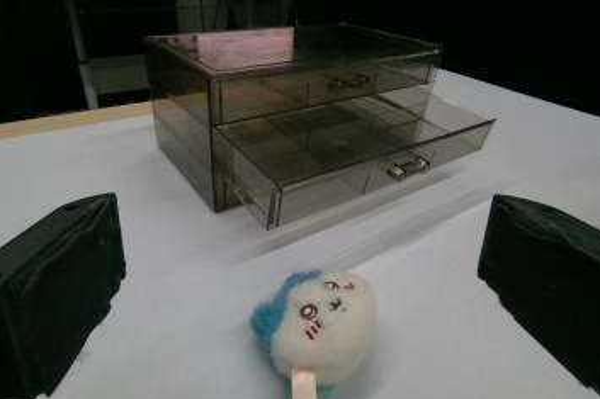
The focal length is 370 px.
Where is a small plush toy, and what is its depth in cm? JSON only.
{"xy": [313, 326], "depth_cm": 16.6}
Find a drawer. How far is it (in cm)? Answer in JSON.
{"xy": [308, 157], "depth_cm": 29.5}
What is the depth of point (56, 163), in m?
0.331
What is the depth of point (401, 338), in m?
0.200
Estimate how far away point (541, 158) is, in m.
0.392
